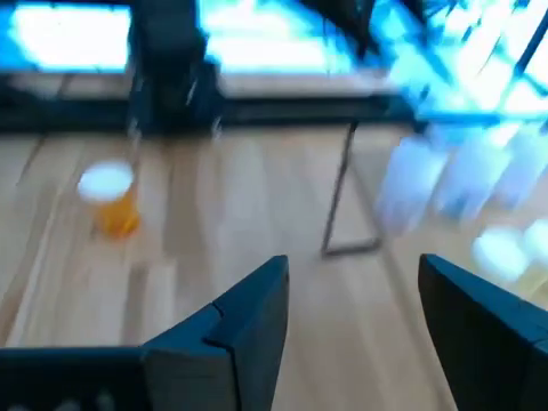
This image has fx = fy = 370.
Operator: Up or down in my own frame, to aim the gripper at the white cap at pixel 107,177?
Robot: down
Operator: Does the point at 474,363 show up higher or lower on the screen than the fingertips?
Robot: lower
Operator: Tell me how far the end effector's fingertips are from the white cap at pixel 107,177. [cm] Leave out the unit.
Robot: 34.4
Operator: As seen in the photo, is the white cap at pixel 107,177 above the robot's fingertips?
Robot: yes
